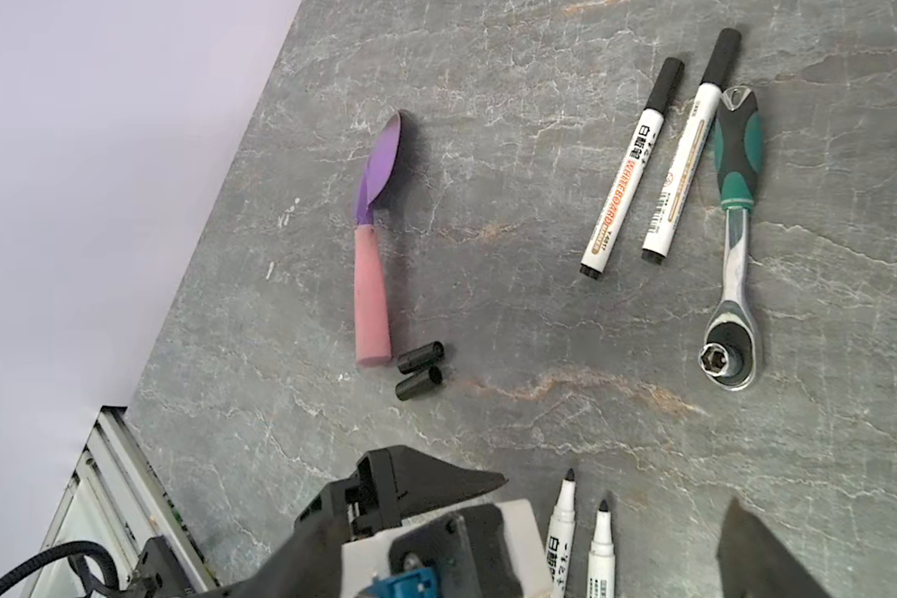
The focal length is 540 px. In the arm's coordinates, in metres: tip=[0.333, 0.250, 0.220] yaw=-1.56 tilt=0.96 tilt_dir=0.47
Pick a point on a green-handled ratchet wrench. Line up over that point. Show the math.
Green-handled ratchet wrench: at (735, 237)
Going straight down, the gripper lands at: (759, 494)
Offset right in the image ≈ 0.006 m (as if seen from straight overhead; perspective puts the point's pixel left of the landing spot)
Offset up in the image ≈ 0.117 m
Image right, in the arm's axes = (cos(yaw), sin(yaw)) = (cos(-1.56), sin(-1.56)) = (0.011, -1.000)
Image up, in the arm's axes = (-sin(yaw), cos(yaw)) = (1.000, 0.011)
Move = offset right · image right + offset up · image up = 0.006 · (0.011, -1.000) + 0.117 · (1.000, 0.011) = (0.117, -0.005) m
New position = tip + move = (0.333, 0.250) + (0.117, -0.005) = (0.450, 0.245) m
Distance to move = √(0.117² + (-0.005)²) = 0.117 m
Lined up already (within 0.02 m)? 0.117 ≥ 0.02, so no
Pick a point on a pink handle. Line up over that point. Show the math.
Pink handle: at (369, 246)
Going straight down, the gripper lands at: (759, 494)
Offset right in the image ≈ -0.259 m
Offset up in the image ≈ 0.158 m
Image right, in the arm's axes = (cos(yaw), sin(yaw)) = (cos(-1.56), sin(-1.56)) = (0.011, -1.000)
Image up, in the arm's axes = (-sin(yaw), cos(yaw)) = (1.000, 0.011)
Move = offset right · image right + offset up · image up = -0.259 · (0.011, -1.000) + 0.158 · (1.000, 0.011) = (0.155, 0.261) m
New position = tip + move = (0.333, 0.250) + (0.155, 0.261) = (0.488, 0.511) m
Distance to move = √(0.155² + 0.261²) = 0.304 m
Lined up already (within 0.02 m)? 0.304 ≥ 0.02, so no
